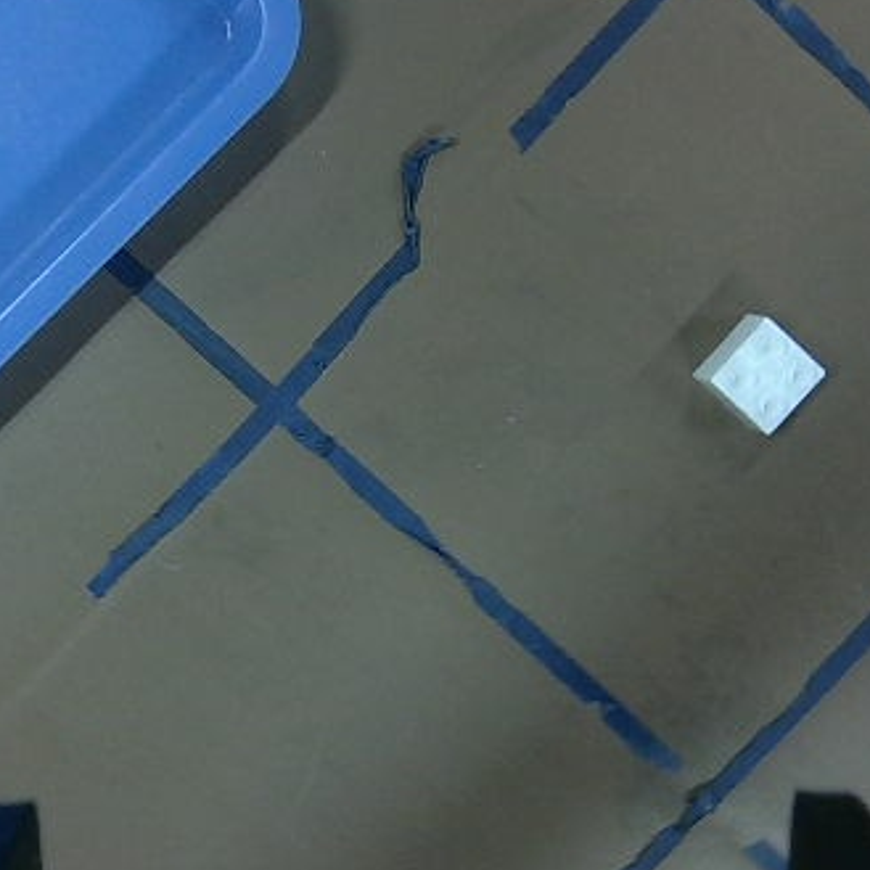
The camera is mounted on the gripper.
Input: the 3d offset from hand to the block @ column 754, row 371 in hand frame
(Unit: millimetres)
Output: 150 mm to the right, 29 mm up and 303 mm forward in the hand's frame.
